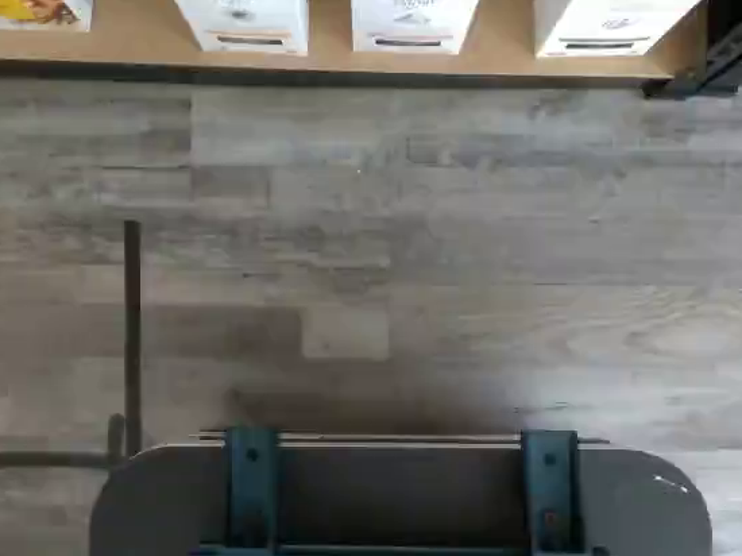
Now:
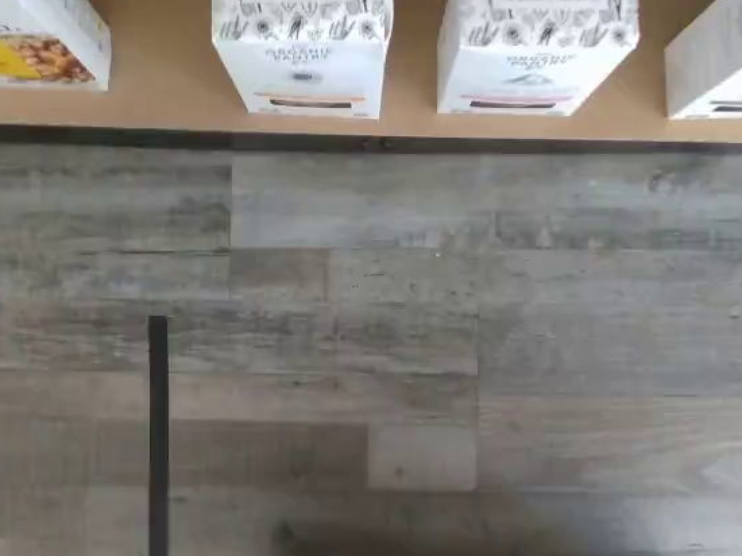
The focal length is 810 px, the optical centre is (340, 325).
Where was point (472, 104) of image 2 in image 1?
[377, 42]
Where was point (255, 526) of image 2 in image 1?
[211, 389]
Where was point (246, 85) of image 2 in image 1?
[197, 24]
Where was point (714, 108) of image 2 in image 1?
[565, 45]
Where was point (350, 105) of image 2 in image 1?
[280, 42]
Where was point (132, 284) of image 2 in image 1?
[111, 194]
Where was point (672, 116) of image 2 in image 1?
[538, 54]
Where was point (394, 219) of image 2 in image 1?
[324, 141]
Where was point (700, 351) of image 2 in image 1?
[568, 248]
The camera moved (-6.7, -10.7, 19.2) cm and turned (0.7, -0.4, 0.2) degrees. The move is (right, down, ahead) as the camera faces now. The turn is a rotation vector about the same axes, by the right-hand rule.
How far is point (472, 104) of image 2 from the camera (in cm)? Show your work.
Match in image 1: (377, 42)
Lens distortion: small
With the camera's turn undone = (377, 42) rotated by (-0.7, 0.4, -0.2) degrees = (382, 53)
Parallax in x = 382 − 472 = -90 px
Pixels from centre = 382 − 340 = 42 px
Depth = (focal length × move right − pixels from centre × move ahead) / parallax = (810 × (-6.7) − 42 × 19.2) / (-90) = (-5427 − 806.4) / (-90) = -6233.4 / (-90) = 69.3 cm
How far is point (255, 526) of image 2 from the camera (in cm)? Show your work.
Match in image 1: (211, 389)
Lens distortion: small
With the camera's turn undone = (211, 389) rotated by (-0.7, 0.4, -0.2) degrees = (217, 399)
Parallax in y = 399 − 526 = -127 px
Pixels from centre = 399 − 325 = 74 px
Depth = (focal length × move down − pixels from centre × move ahead) / parallax = (810 × (-10.7) − 74 × 19.2) / (-127) = (-8667 − 1420.8) / (-127) = -10087.8 / (-127) = 79.4 cm
